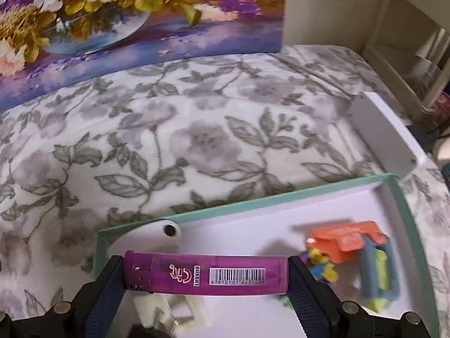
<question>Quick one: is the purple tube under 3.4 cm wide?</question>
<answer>yes</answer>
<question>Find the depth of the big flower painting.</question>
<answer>about 23.9 cm</answer>
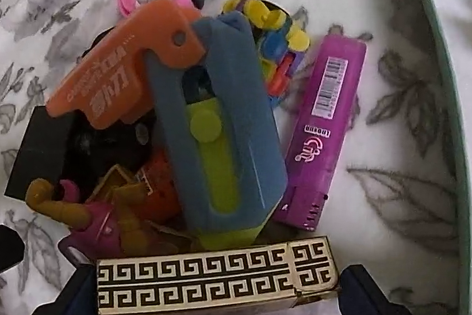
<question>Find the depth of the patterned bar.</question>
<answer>about 10.7 cm</answer>
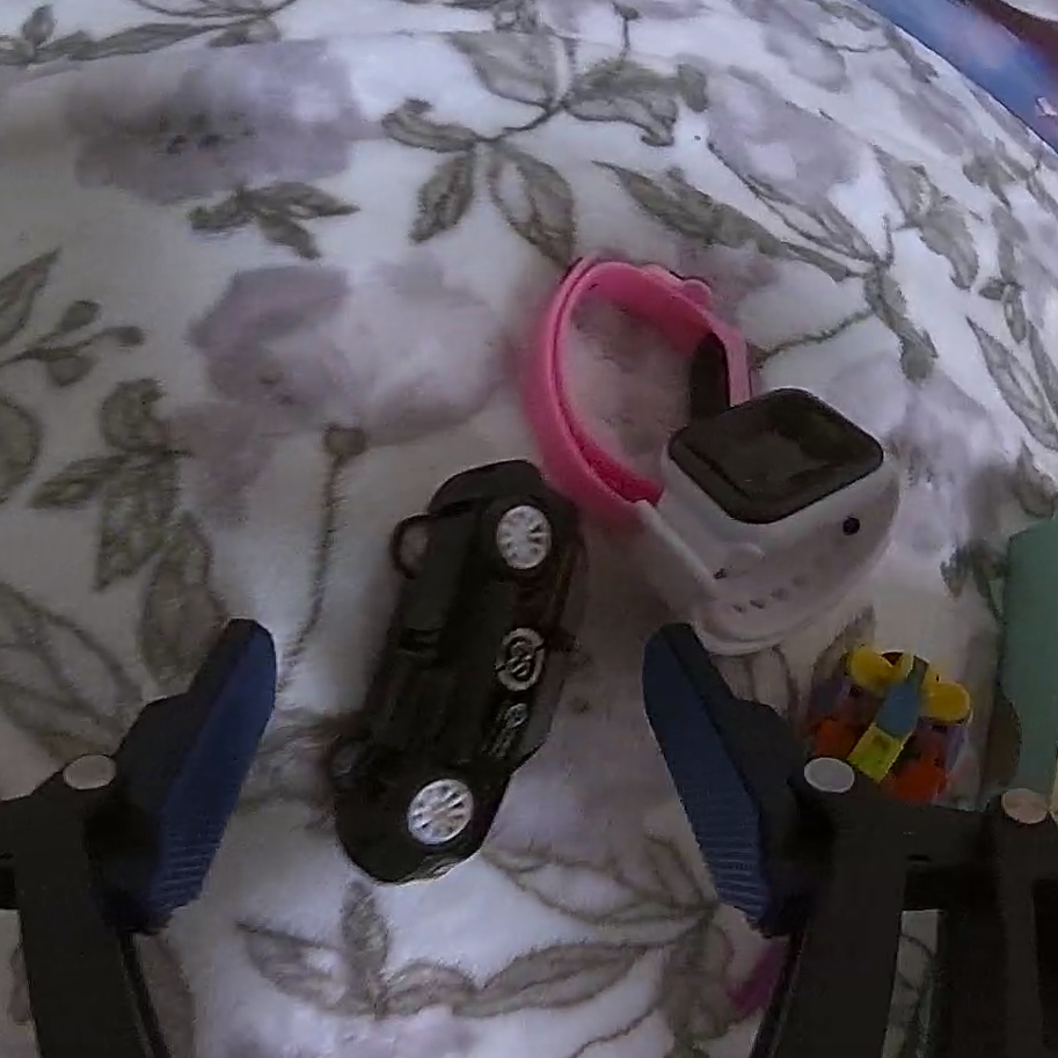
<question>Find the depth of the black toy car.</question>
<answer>about 10.6 cm</answer>
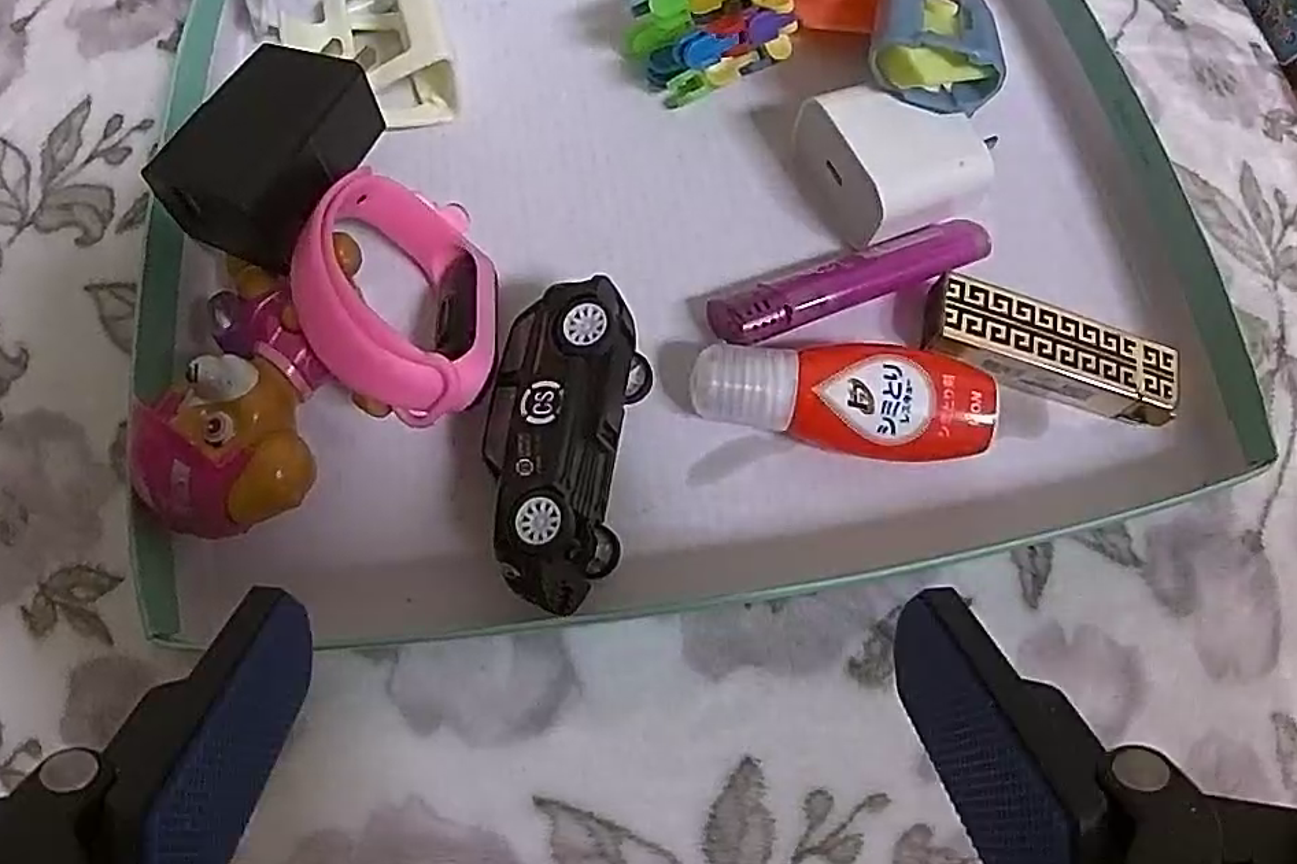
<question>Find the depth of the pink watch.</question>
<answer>about 17.1 cm</answer>
